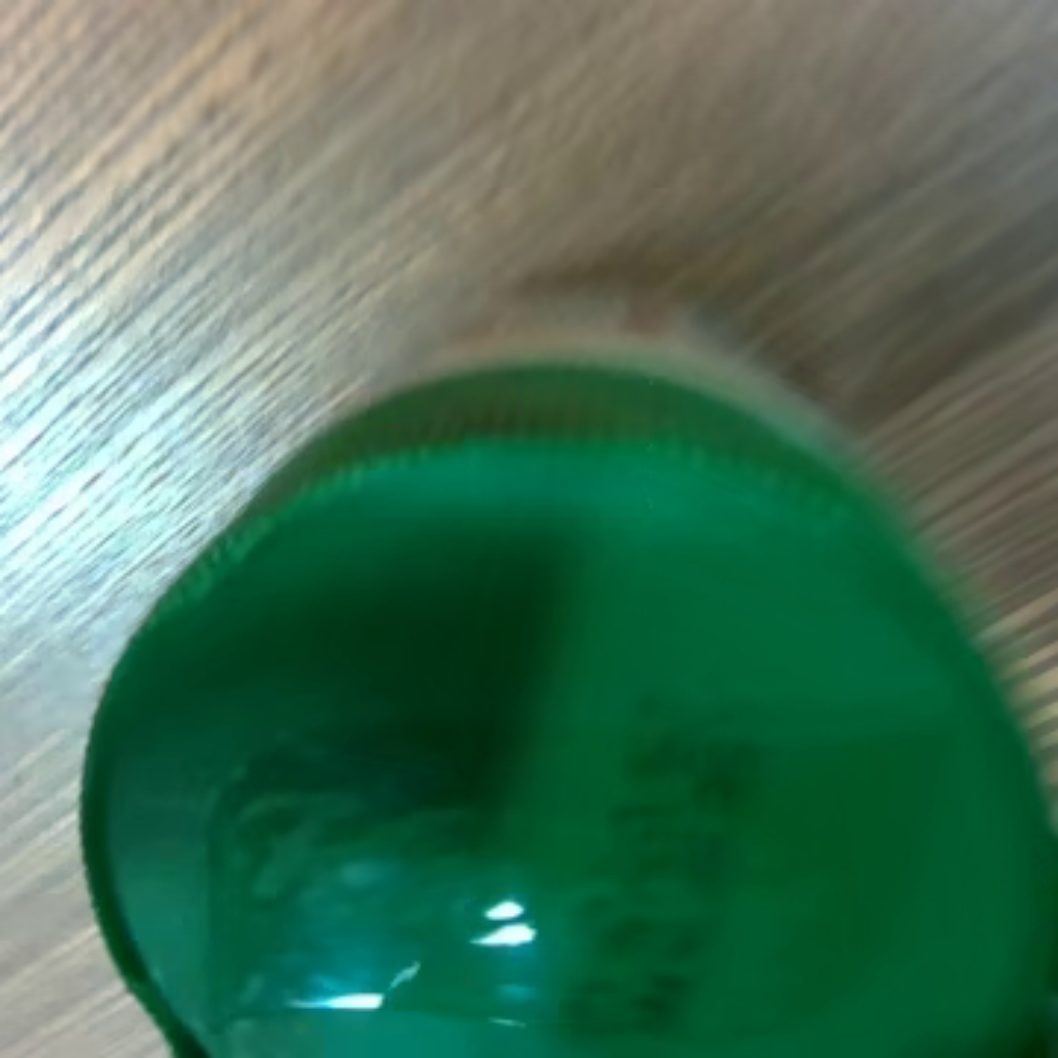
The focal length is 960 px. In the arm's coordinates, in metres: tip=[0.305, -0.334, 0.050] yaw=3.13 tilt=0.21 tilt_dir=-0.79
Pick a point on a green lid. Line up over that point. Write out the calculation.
Green lid: at (565, 777)
Going straight down, the gripper lands at: (457, 868)
Error right in the picture ≈ 0.011 m
Error up in the picture ≈ 0.021 m
Picture right, in the arm's axes = (cos(yaw), sin(yaw)) = (cos(3.13), sin(3.13)) = (-1.000, 0.012)
Picture up, in the arm's axes = (-sin(yaw), cos(yaw)) = (-0.012, -1.000)
Move = error right × picture right + error up × picture up = 0.011 × (-1.000, 0.012) + 0.021 × (-0.012, -1.000) = (-0.011, -0.021) m
Target = tip + move = (0.305, -0.334) + (-0.011, -0.021) = (0.294, -0.355) m
Distance to move = √((-0.011)² + (-0.021)²) = 0.024 m
Lined up before moving (within 0.02 m)? 0.024 ≥ 0.02, so no
